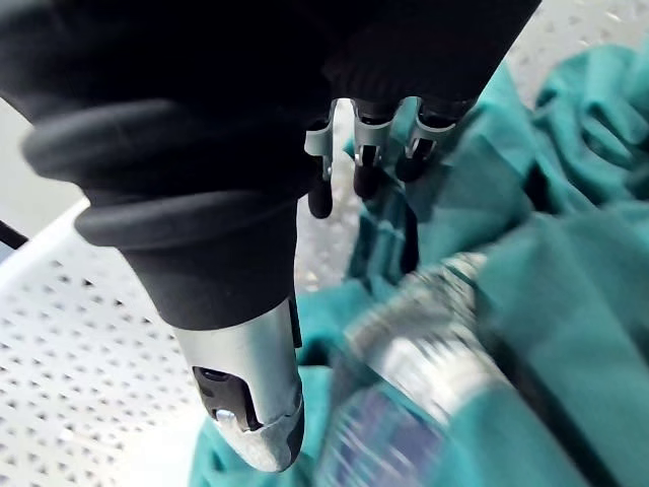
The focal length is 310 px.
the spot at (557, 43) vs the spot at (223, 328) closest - the spot at (223, 328)
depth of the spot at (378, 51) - 6.1 centimeters
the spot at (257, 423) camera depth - 7.2 centimeters
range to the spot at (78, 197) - 27.9 centimeters
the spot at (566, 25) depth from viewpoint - 13.9 centimeters
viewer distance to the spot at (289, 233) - 6.2 centimeters
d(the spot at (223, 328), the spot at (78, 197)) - 30.1 centimeters
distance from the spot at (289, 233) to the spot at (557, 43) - 17.6 centimeters
